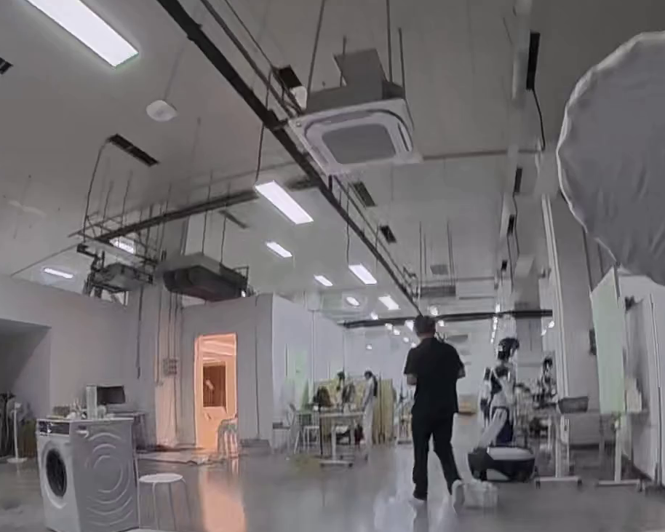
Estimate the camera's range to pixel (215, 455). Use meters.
approx. 6.335 m
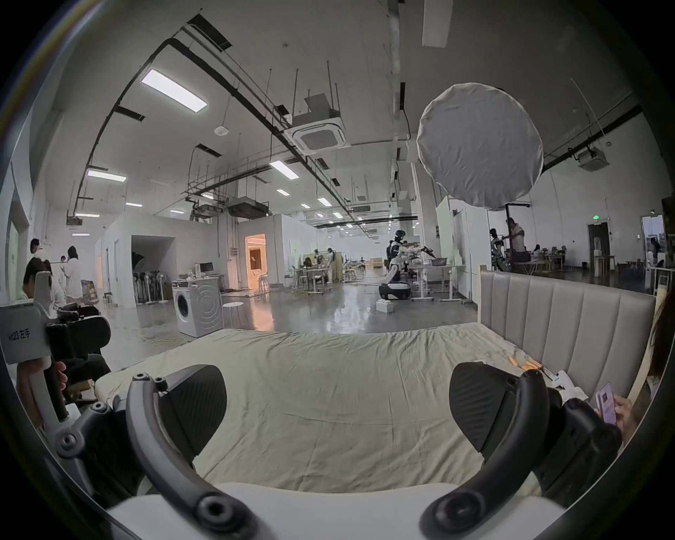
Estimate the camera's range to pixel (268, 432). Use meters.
approx. 0.429 m
